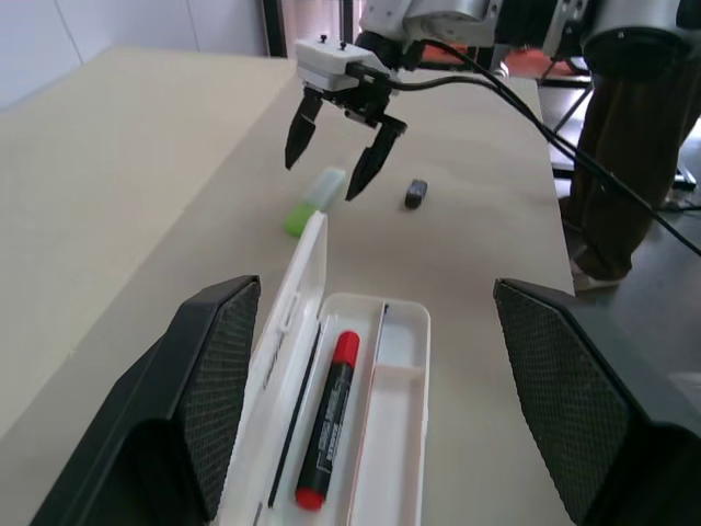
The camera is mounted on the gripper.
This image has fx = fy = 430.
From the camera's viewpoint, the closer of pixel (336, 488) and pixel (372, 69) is pixel (336, 488).
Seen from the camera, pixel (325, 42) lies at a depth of 331 mm.
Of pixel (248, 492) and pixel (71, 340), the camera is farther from pixel (71, 340).
